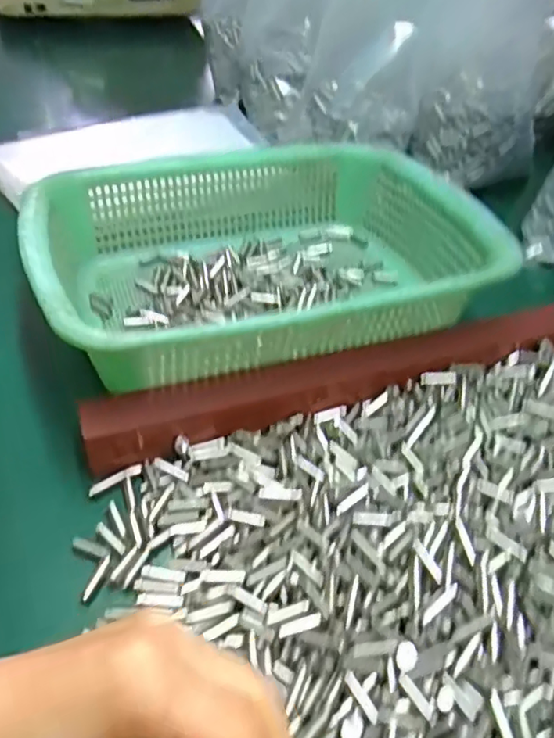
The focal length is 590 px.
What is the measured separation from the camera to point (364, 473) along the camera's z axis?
335mm

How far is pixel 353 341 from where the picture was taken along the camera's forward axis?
364 mm

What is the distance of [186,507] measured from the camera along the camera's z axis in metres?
0.306

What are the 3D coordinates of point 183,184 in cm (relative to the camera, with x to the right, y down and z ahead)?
(-7.4, -14.6, 46.9)

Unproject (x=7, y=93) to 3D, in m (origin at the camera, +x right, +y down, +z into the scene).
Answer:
(-0.442, -0.452, 0.971)

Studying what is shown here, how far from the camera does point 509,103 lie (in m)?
0.542

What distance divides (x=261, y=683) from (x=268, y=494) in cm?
12.5

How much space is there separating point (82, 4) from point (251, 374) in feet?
2.771

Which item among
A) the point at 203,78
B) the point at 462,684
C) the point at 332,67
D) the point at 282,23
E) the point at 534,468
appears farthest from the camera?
the point at 203,78

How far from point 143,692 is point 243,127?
600 millimetres

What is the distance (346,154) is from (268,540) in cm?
34.0

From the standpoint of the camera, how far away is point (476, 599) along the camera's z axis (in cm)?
26.3

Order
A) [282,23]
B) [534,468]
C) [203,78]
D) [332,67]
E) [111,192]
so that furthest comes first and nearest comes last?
[203,78] > [282,23] > [332,67] > [111,192] > [534,468]

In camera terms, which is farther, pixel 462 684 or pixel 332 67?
pixel 332 67

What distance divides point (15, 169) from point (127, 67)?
1.668ft

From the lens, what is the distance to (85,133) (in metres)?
0.586

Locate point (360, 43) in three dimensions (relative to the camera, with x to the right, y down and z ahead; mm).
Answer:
(73, -286, 520)

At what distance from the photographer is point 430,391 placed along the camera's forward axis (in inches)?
14.38

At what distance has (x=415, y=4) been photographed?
527mm

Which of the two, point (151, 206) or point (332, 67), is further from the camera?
point (332, 67)

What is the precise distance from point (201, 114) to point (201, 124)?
0.014 metres

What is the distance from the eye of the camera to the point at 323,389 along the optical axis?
0.353m
